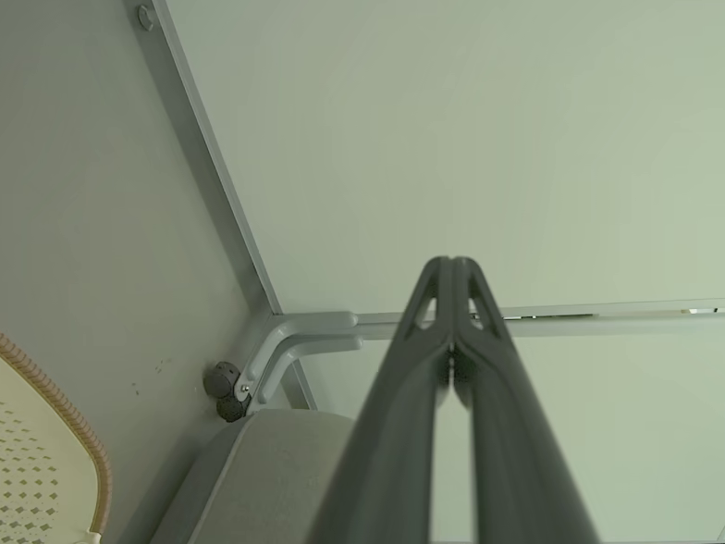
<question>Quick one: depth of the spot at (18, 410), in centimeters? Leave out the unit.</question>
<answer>43.3</answer>
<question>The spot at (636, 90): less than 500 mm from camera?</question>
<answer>nope</answer>
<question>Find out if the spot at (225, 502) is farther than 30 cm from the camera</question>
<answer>yep</answer>
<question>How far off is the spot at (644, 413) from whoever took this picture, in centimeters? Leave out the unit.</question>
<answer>99.1</answer>
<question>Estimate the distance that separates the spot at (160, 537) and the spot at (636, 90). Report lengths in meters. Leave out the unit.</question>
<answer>0.923</answer>
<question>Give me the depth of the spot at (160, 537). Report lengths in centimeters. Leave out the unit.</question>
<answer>67.3</answer>
